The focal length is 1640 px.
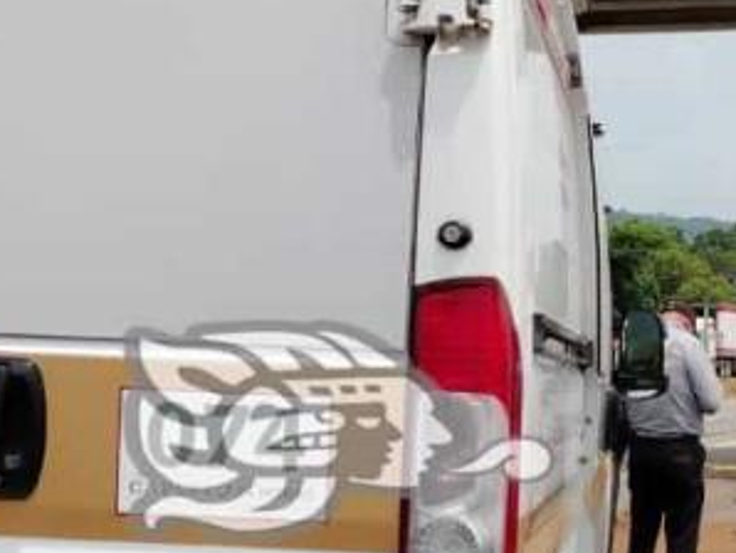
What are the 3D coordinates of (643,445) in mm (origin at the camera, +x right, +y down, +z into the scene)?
(1415, 871, 8344)

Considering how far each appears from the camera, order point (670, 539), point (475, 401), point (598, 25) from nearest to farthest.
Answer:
point (475, 401)
point (670, 539)
point (598, 25)

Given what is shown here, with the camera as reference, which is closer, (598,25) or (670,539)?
(670,539)

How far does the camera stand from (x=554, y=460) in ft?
12.0

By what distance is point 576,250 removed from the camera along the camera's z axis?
14.8ft

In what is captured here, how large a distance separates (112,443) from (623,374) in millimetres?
3147

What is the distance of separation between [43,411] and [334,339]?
0.52 metres

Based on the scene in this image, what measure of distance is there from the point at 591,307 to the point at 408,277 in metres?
2.48

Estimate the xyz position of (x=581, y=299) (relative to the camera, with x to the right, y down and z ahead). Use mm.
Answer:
(610, 67, 4664)

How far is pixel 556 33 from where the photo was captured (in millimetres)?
4196

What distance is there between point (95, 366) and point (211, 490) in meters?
0.30

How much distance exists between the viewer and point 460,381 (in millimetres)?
2842

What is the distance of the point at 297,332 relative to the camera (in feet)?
9.51

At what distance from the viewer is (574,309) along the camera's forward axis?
425 cm

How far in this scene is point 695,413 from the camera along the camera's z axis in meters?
8.35

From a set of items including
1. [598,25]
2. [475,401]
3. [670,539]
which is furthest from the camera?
[598,25]

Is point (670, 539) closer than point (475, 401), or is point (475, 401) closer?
point (475, 401)

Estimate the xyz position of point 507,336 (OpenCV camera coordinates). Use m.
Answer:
(0.24, 0.11, 2.85)

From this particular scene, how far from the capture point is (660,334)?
5.69 meters

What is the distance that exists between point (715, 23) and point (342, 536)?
16.1 metres

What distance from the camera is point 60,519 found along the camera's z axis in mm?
2940

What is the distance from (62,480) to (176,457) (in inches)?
7.9
